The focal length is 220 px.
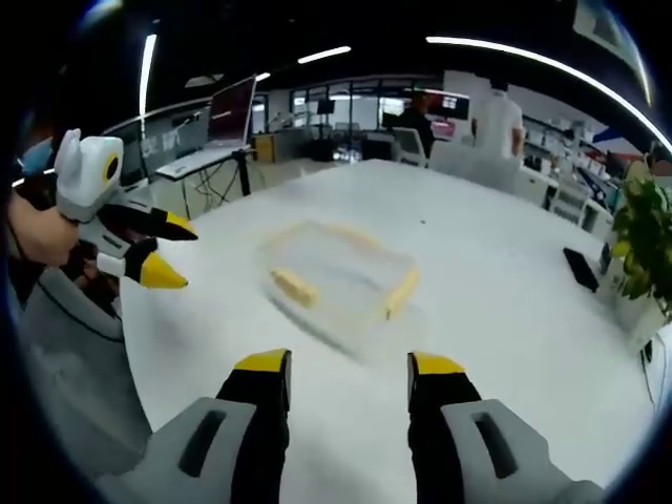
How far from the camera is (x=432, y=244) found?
1.305ft

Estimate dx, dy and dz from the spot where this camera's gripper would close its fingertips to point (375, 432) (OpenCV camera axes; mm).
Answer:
(14, 98, 19)

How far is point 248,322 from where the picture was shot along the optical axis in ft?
0.80

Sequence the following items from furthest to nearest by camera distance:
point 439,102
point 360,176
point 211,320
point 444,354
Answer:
point 439,102, point 360,176, point 211,320, point 444,354

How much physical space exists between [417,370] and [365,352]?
14.6 centimetres

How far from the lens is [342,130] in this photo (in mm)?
4478

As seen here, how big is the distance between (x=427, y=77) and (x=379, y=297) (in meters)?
5.60

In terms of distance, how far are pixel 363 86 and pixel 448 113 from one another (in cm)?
265.3

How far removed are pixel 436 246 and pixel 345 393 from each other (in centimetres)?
30.8

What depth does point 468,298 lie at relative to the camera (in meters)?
0.28

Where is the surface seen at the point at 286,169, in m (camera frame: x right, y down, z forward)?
(-1.170, -1.686, 4.054)

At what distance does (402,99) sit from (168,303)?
213.50 inches

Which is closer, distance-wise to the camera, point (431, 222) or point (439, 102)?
point (431, 222)

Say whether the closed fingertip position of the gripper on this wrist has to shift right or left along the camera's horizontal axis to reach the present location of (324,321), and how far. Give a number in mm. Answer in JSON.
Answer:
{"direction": "left", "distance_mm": 35}

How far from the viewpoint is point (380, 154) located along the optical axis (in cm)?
411.8

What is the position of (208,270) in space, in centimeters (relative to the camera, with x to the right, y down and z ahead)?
(-23.2, 2.6, 32.6)

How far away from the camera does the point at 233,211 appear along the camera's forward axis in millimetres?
531

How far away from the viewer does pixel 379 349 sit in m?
0.22

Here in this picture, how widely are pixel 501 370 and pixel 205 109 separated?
19.470 feet

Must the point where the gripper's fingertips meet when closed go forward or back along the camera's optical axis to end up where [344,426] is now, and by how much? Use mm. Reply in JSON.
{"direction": "forward", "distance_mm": 24}

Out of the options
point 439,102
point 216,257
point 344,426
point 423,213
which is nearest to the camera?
point 344,426

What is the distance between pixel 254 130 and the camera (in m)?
4.44

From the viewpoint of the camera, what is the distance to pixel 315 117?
4.45 metres

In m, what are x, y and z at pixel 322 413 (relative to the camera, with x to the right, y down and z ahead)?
(-0.020, 0.141, 0.162)

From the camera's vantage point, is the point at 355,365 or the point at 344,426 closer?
the point at 344,426

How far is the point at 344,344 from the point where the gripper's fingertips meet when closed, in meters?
0.11
